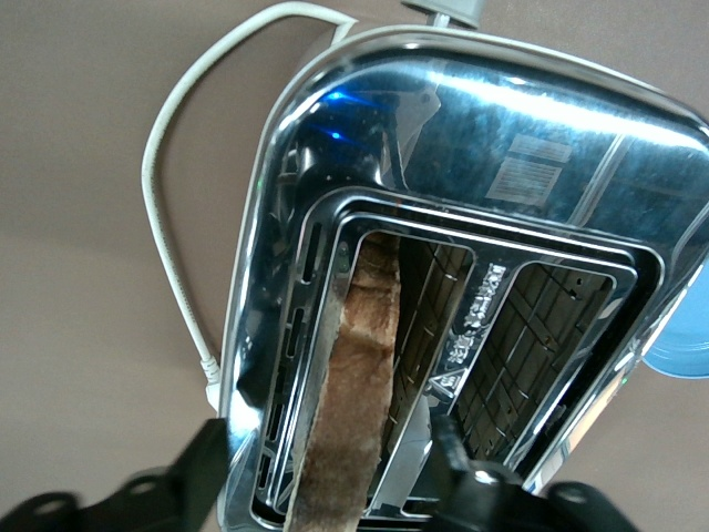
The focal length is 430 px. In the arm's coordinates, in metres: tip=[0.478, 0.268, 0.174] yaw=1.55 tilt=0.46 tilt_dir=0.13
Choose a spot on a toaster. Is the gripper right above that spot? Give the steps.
Toaster: at (553, 145)
Going straight down, the gripper lands at: (331, 433)
Gap right in the picture ≈ 0.064 m
Gap up in the picture ≈ 0.107 m
Picture right, in the arm's axes = (cos(yaw), sin(yaw)) = (cos(1.55), sin(1.55)) = (0.021, 1.000)
Picture up, in the arm's axes = (-sin(yaw), cos(yaw)) = (-1.000, 0.021)
Move = gap right × picture right + gap up × picture up = 0.064 × (0.021, 1.000) + 0.107 × (-1.000, 0.021) = (-0.106, 0.066) m
New position = tip + move = (0.478, 0.268) + (-0.106, 0.066) = (0.372, 0.334) m
Length of the move = √((-0.106)² + 0.066²) = 0.125 m
Lined up (within 0.02 m)? 0.125 ≥ 0.02, so no
